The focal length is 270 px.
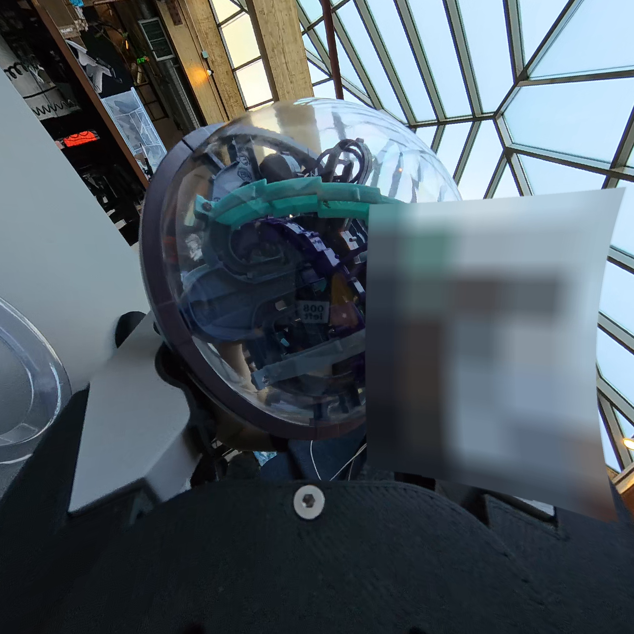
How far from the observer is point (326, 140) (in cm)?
10.6

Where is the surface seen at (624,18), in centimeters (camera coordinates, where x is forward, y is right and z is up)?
(254.0, 294.0, 284.6)

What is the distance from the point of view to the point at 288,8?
3293mm

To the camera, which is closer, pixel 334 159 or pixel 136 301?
pixel 334 159

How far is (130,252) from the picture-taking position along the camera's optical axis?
0.532 meters

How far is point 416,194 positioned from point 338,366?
7.6 cm

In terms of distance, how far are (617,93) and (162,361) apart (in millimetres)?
4742

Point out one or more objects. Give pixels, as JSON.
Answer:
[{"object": "clear plastic ring", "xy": [31, 380]}, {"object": "glass skylight", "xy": [480, 86]}]

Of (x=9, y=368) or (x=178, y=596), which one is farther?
(x=9, y=368)

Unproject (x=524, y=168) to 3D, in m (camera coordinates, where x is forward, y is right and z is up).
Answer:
(4.215, 3.294, 2.347)

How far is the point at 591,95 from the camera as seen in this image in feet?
9.830

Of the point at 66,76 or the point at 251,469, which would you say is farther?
the point at 66,76

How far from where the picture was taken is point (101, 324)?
25.4 centimetres

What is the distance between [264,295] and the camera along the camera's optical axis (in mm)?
95

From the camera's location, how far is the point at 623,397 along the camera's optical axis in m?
3.523

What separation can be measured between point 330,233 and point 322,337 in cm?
3.8

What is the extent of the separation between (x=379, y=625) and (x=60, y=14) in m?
6.415

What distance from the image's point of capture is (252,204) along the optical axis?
95 millimetres
